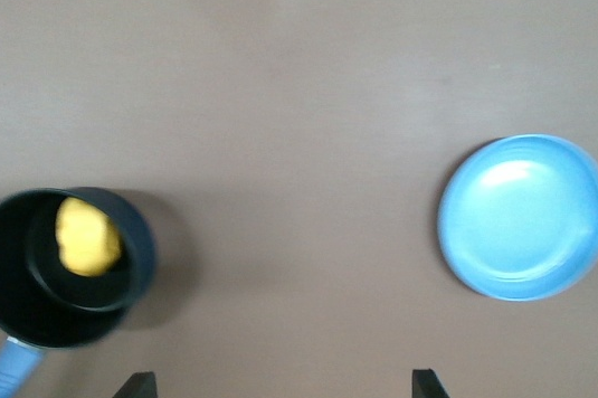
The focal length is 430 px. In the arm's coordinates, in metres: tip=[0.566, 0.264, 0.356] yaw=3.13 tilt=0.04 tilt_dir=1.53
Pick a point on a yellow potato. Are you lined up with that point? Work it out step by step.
Yellow potato: at (85, 234)
Spot straight below the gripper: (301, 224)
Error right in the picture ≈ -0.233 m
Error up in the picture ≈ 0.000 m
Picture right, in the arm's axes = (cos(yaw), sin(yaw)) = (cos(3.13), sin(3.13)) = (-1.000, 0.012)
Picture up, in the arm's axes = (-sin(yaw), cos(yaw)) = (-0.012, -1.000)
Move = error right × picture right + error up × picture up = -0.233 × (-1.000, 0.012) + 0.000 × (-0.012, -1.000) = (0.233, -0.003) m
Target = tip + move = (0.566, 0.264) + (0.233, -0.003) = (0.799, 0.261) m
Distance to move = √(0.233² + (-0.003)²) = 0.233 m
Lined up (within 0.02 m)? 0.233 ≥ 0.02, so no
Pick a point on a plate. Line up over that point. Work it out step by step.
Plate: at (525, 218)
Spot straight below the gripper: (301, 224)
Error right in the picture ≈ 0.269 m
Error up in the picture ≈ 0.003 m
Picture right, in the arm's axes = (cos(yaw), sin(yaw)) = (cos(3.13), sin(3.13)) = (-1.000, 0.012)
Picture up, in the arm's axes = (-sin(yaw), cos(yaw)) = (-0.012, -1.000)
Move = error right × picture right + error up × picture up = 0.269 × (-1.000, 0.012) + 0.003 × (-0.012, -1.000) = (-0.269, 0.000) m
Target = tip + move = (0.566, 0.264) + (-0.269, 0.000) = (0.297, 0.264) m
Distance to move = √((-0.269)² + 0.000²) = 0.269 m
Lined up already (within 0.02 m)? 0.269 ≥ 0.02, so no
